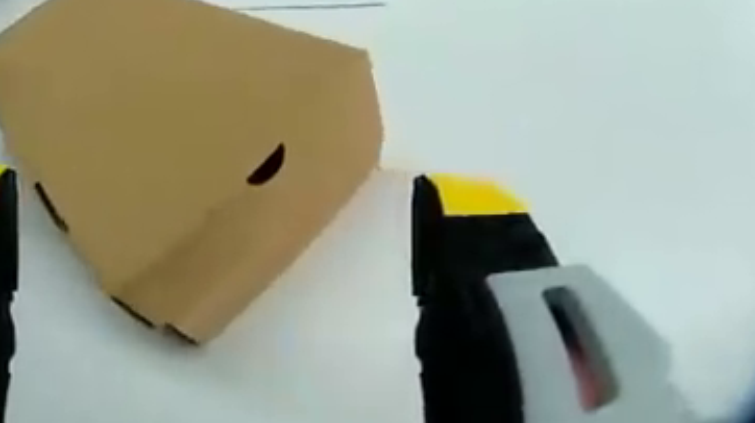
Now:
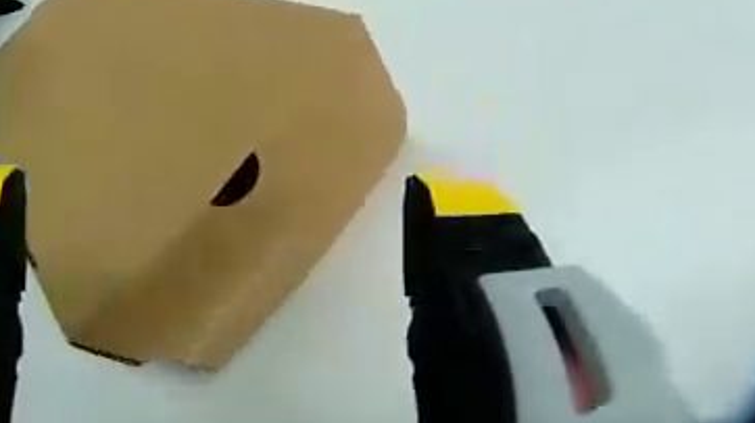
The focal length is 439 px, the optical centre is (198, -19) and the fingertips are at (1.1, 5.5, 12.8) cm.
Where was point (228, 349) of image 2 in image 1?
[209, 330]
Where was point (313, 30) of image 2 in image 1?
[322, 59]
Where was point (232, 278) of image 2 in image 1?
[228, 264]
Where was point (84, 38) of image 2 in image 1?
[101, 37]
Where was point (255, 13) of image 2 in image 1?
[266, 37]
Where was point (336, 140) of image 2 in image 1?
[334, 152]
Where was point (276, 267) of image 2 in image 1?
[268, 257]
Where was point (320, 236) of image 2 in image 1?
[304, 237]
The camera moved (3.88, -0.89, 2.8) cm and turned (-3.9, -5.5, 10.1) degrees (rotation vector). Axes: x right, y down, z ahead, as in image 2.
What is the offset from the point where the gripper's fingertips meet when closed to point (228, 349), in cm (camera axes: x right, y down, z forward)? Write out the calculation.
Match in image 1: (209, 330)
Lens distortion: too large to triangulate
Depth ~ 14.3 cm
Right of the camera ~ 1.3 cm
Down from the camera ~ 16.3 cm
Offset = (right, down, depth) - fingertips = (1.3, 16.3, 14.3) - (1.1, 5.5, 12.8) = (0.2, 10.8, 1.5) cm
Between the fingers? no
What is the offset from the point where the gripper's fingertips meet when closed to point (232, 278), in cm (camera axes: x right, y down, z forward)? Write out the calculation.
Match in image 1: (228, 264)
Lens distortion: too large to triangulate
Depth ~ 13.4 cm
Right of the camera ~ 1.2 cm
Down from the camera ~ 10.9 cm
Offset = (right, down, depth) - fingertips = (1.2, 10.9, 13.4) - (1.1, 5.5, 12.8) = (0.1, 5.4, 0.6) cm
Between the fingers? no
